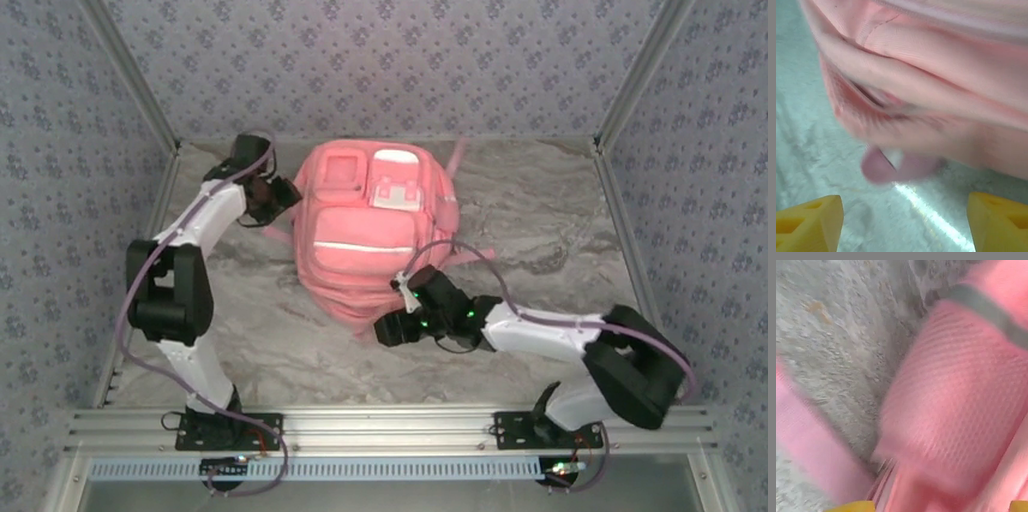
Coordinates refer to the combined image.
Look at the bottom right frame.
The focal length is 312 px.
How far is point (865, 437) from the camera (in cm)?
18.7
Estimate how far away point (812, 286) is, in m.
0.166
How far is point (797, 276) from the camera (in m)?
0.163
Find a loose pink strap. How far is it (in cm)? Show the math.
Location: (791, 425)
Opposite edges: (783, 448), (821, 415)
Apparent size = sqrt((821 - 783)^2 + (448 - 415)^2) = 50 px
Physical size: about 2.7 cm
Depth = focal length * physical size / apparent size = 312 * 2.7 / 50 = 16.8 cm
